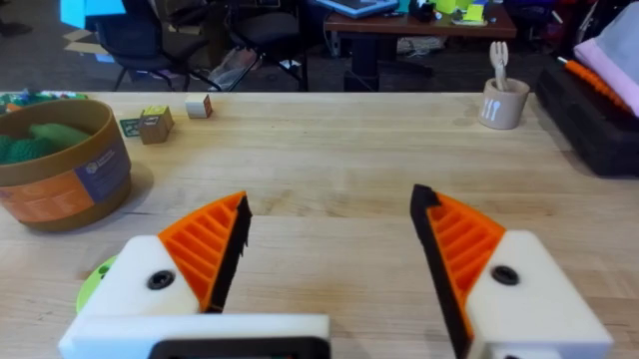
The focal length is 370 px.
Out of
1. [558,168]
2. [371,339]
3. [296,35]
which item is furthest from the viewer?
[296,35]

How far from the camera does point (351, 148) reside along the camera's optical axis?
520 mm

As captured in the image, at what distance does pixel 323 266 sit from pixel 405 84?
88.90 inches

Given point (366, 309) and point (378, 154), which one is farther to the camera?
point (378, 154)

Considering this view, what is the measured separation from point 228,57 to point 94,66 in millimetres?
1012

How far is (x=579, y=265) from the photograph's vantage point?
13.96 inches

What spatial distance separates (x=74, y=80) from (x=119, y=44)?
0.861 m

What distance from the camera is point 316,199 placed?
1.427 feet

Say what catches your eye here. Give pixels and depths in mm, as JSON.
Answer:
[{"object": "bucket", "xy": [65, 171], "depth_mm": 355}]

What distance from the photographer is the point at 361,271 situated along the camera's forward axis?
35.4cm

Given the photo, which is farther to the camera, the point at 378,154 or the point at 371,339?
the point at 378,154

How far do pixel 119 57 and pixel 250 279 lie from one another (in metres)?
2.162

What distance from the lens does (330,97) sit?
65.0cm

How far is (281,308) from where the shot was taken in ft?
1.064

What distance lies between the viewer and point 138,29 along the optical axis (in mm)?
1950

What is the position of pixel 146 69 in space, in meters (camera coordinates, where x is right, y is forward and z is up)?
(-1.025, 2.104, 0.609)

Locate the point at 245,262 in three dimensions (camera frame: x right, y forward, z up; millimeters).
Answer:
(-79, 365, -88)

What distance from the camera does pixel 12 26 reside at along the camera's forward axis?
359.5cm
